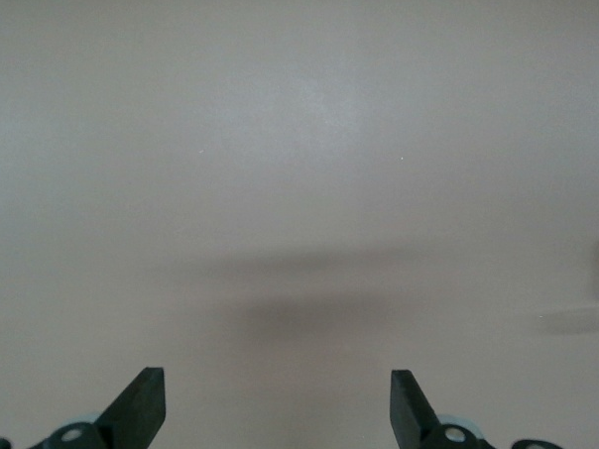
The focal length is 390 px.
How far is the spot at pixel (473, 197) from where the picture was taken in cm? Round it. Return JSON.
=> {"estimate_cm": 53}
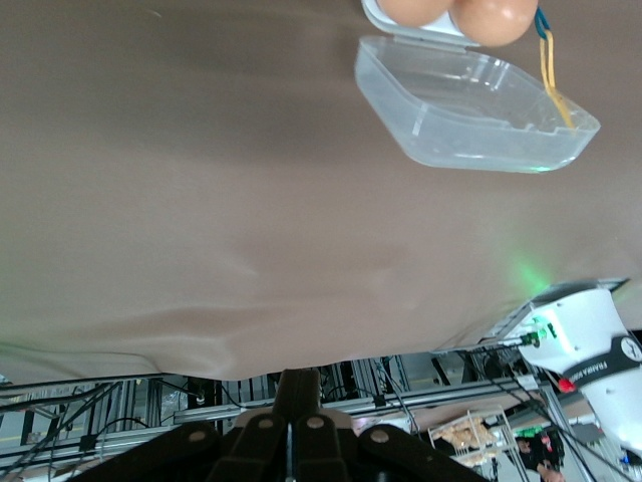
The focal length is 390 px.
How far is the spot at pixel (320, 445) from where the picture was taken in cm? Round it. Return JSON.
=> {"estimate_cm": 10}
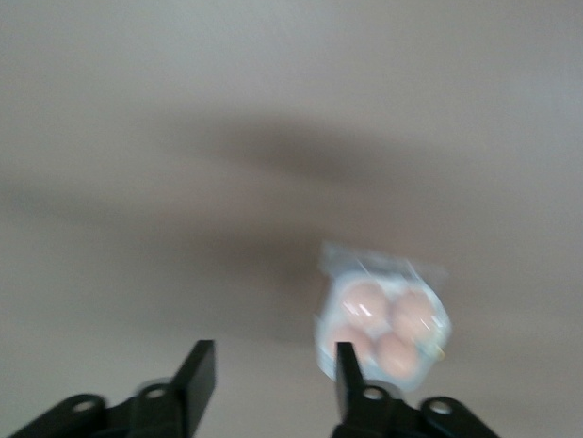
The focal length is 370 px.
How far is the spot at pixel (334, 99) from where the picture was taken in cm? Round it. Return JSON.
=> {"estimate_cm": 30}
